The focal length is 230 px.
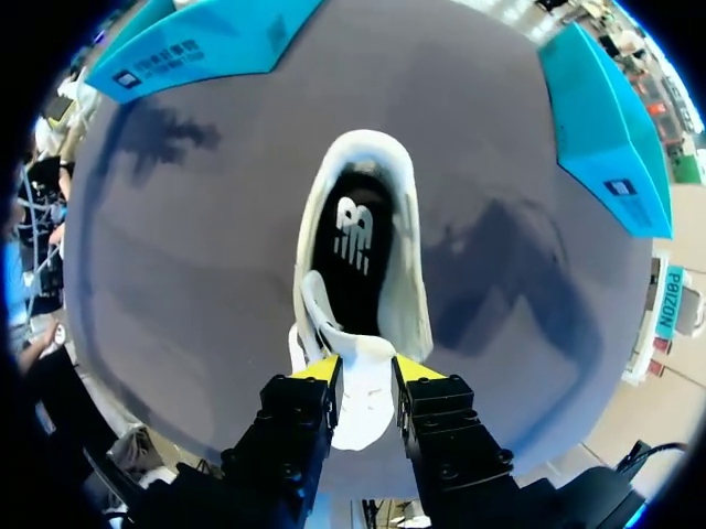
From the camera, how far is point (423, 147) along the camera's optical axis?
21.5cm

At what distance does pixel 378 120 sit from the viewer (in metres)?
0.208

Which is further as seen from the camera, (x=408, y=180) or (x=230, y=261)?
(x=230, y=261)

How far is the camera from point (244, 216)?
0.687 ft

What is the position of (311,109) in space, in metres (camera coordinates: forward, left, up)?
(0.200, 0.061, 0.173)

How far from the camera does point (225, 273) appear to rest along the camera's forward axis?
0.215 m

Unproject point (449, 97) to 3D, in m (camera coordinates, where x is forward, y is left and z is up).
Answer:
(0.209, -0.097, 0.209)

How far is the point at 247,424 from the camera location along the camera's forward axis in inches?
9.40

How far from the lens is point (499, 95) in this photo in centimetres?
21.2

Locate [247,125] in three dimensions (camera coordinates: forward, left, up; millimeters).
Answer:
(195, 135, 163)

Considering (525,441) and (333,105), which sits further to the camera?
(525,441)

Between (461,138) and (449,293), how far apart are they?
0.177 meters

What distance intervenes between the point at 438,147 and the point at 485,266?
14.1 centimetres

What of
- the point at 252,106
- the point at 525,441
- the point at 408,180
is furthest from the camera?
the point at 525,441

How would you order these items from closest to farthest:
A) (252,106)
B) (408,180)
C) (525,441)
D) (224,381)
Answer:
(408,180), (252,106), (224,381), (525,441)

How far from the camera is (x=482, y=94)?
0.691ft

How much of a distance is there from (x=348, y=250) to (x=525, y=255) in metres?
0.218

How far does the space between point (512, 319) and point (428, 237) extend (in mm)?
156

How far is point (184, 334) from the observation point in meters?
0.218

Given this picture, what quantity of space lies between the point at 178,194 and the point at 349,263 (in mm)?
228

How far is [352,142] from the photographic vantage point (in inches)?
4.05

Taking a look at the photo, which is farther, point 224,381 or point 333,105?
point 224,381

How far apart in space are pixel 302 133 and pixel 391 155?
0.500 feet
